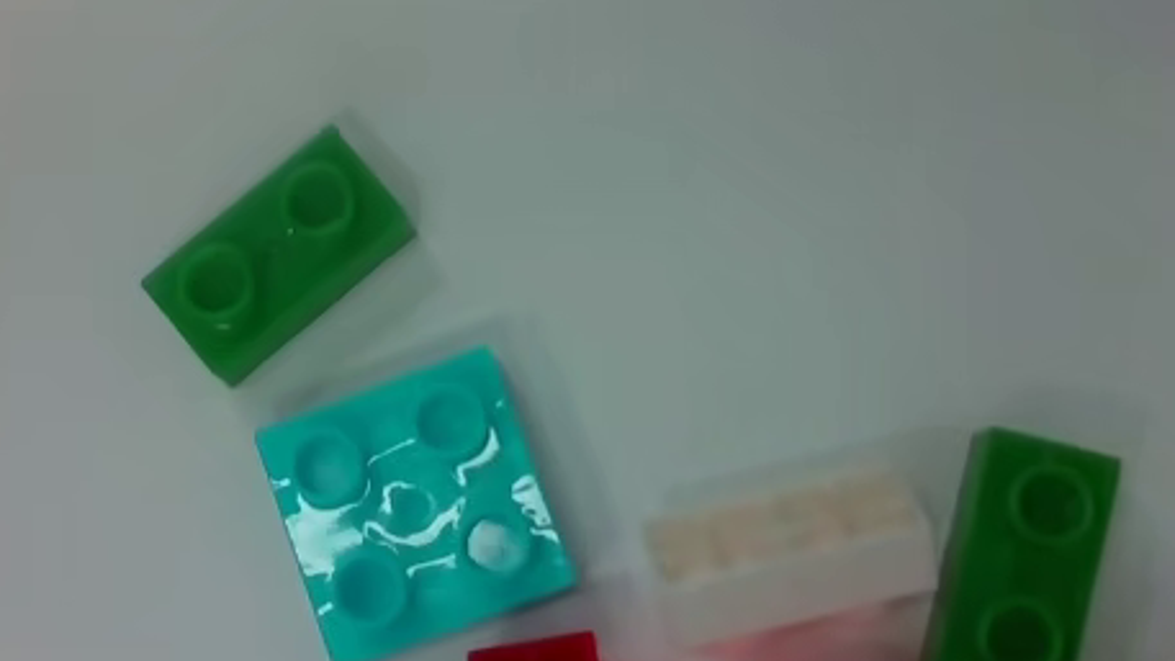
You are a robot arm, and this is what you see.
Question: To pick up the turquoise block at (410, 495), how wide is it across, in cm?
Answer: 3.1

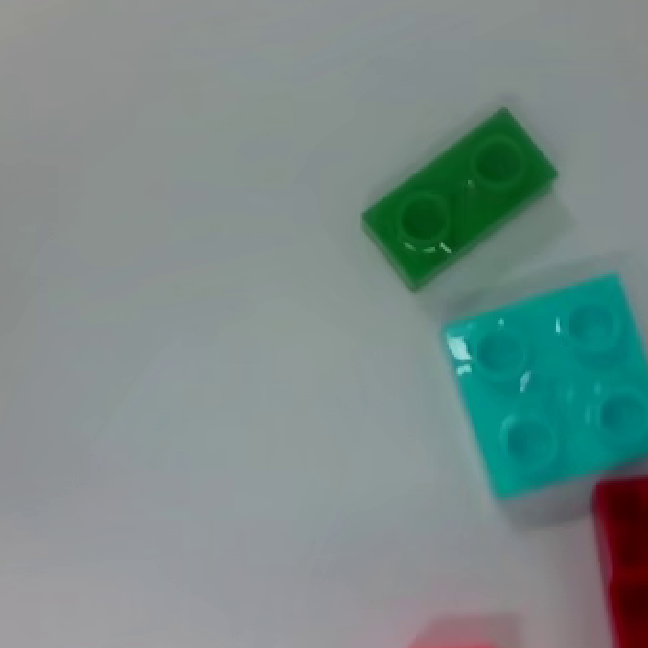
Question: To pick up the cyan block at (555, 374), how wide is it across, in cm?
Answer: 3.1

